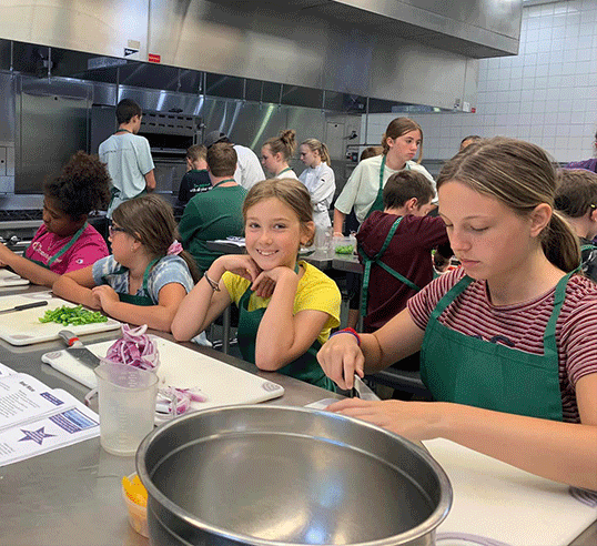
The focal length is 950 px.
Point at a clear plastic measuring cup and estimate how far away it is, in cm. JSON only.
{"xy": [124, 406], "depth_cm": 140.4}
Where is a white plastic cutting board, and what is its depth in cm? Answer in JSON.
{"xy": [184, 374], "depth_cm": 173.2}
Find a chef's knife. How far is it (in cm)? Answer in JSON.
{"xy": [79, 350], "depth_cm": 181.0}
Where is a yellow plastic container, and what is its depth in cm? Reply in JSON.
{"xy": [135, 512], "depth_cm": 122.7}
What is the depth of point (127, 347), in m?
1.513
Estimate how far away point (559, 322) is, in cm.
157.5
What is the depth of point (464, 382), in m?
1.664
